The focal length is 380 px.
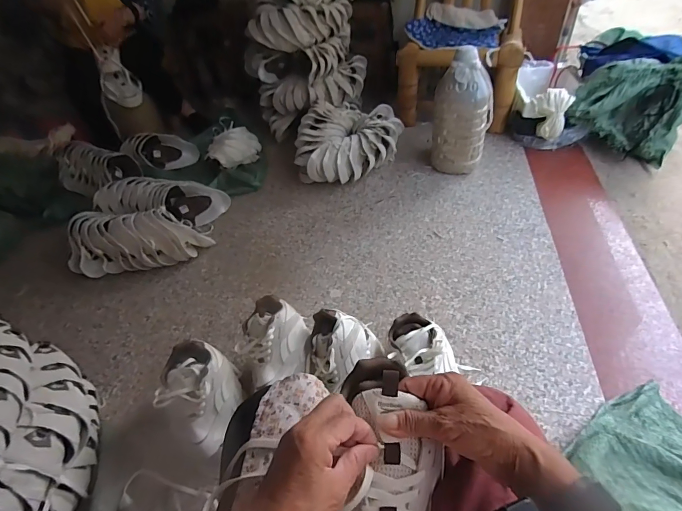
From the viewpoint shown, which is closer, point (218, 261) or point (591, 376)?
point (591, 376)

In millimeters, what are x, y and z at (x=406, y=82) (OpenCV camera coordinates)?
(286, -761, 1684)

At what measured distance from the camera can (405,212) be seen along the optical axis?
4.400ft

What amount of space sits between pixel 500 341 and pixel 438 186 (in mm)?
678

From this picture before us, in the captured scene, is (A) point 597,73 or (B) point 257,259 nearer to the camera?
(B) point 257,259

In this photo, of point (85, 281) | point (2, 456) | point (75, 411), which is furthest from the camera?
point (85, 281)

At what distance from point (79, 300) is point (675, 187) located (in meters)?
2.09

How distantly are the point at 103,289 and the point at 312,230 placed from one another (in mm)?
685

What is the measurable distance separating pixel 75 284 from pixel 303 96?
1.14 m

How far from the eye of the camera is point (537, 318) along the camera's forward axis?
992 millimetres

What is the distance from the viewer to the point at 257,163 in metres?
1.64

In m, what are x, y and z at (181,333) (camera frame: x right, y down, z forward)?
(-0.442, 0.215, 1.063)

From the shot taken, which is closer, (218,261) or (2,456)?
(2,456)

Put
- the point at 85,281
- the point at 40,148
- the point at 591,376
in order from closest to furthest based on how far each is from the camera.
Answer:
1. the point at 591,376
2. the point at 85,281
3. the point at 40,148

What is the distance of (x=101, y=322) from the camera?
1110 millimetres

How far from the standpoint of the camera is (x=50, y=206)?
146.2cm

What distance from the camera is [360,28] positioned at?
1844mm

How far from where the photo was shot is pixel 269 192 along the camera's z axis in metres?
1.50

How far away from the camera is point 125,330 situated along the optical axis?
1079 millimetres

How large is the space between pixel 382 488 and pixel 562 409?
660mm

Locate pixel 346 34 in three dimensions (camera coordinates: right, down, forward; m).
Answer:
(0.027, -1.012, 1.754)

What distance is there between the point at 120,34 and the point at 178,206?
0.90m

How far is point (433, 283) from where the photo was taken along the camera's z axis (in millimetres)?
1099
